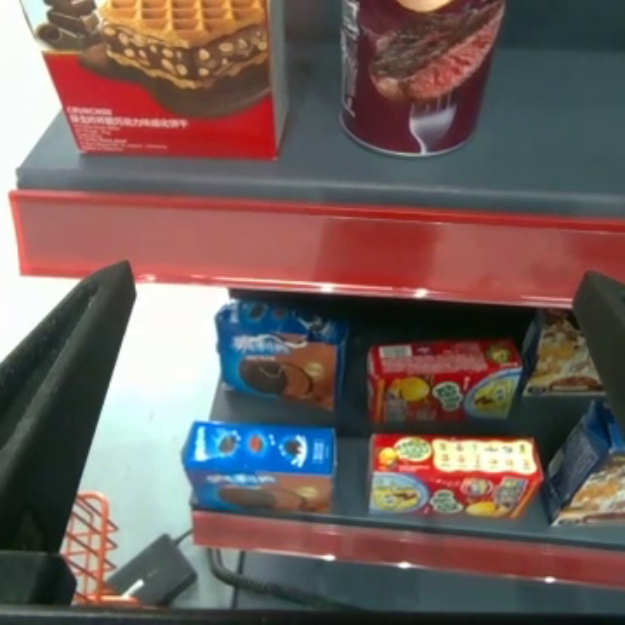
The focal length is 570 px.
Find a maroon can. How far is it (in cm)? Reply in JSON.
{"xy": [419, 42], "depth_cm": 21.6}
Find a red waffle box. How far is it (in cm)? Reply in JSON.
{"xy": [167, 66], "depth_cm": 22.5}
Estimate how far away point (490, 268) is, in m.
0.240
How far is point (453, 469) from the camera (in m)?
0.480
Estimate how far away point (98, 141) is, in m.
0.255
